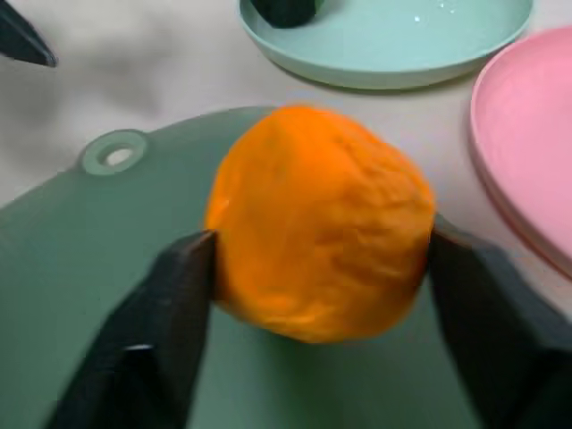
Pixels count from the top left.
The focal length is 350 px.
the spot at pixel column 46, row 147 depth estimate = 19.7 cm
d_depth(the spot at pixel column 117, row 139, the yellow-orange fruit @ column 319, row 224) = 11.9 cm
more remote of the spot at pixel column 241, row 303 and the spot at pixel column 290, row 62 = the spot at pixel column 290, row 62
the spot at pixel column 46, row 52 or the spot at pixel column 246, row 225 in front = the spot at pixel column 246, row 225
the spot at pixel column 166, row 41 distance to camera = 25.5 cm
